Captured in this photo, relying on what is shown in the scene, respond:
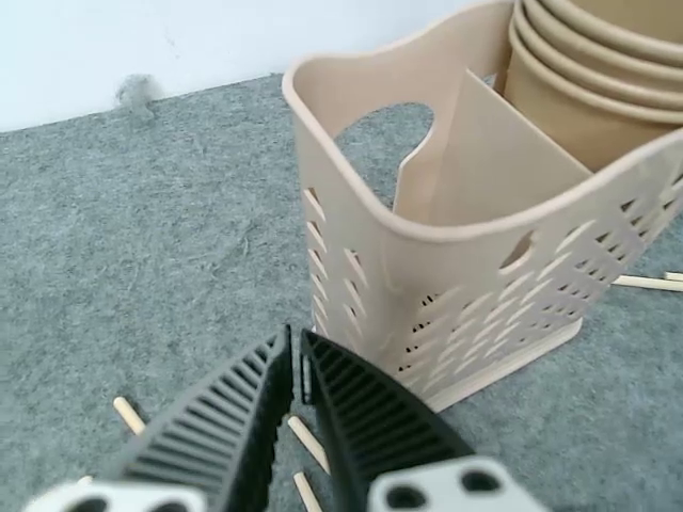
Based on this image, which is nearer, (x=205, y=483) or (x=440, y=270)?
(x=205, y=483)

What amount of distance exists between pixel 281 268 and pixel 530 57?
17.7cm

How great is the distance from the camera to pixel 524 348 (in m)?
0.230

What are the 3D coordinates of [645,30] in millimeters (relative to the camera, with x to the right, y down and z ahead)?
(75, -56, 118)

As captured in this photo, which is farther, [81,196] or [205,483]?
[81,196]

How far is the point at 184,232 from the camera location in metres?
0.296

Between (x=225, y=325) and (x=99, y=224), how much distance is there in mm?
113

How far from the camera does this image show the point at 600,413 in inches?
8.92

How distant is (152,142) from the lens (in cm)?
34.3

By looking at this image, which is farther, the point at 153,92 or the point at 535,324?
the point at 153,92

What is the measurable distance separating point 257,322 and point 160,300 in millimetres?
57

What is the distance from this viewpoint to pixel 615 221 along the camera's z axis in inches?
5.62

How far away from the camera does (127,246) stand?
0.290 metres

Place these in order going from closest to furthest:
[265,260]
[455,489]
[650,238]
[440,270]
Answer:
[455,489]
[440,270]
[650,238]
[265,260]

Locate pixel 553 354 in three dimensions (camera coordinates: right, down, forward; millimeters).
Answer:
(107, 49, 243)

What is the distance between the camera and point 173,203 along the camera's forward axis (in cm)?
31.0

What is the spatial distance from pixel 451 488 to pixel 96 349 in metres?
0.230

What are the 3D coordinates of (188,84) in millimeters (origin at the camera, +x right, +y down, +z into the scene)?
(-121, -138, 385)

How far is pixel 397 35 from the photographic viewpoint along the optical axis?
0.424 metres

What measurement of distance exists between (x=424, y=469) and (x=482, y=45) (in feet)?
0.455

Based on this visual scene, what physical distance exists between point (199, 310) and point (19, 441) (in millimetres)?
100

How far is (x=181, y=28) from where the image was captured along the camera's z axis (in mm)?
355

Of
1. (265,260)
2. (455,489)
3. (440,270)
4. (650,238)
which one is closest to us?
(455,489)
